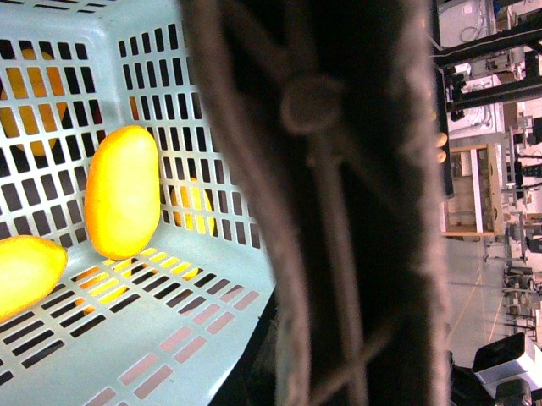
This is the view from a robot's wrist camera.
> Guess how far the point at [47, 93] is from the lens.
around 0.272 meters
> Tell me the distance from the viewpoint to the point at [235, 254].
around 0.305 meters
> Where along the depth axis is the point at [146, 98], counting from the camera?
around 0.307 meters
> Which is the more faraway one, the point at [104, 226] or the point at [102, 342]?
the point at [104, 226]
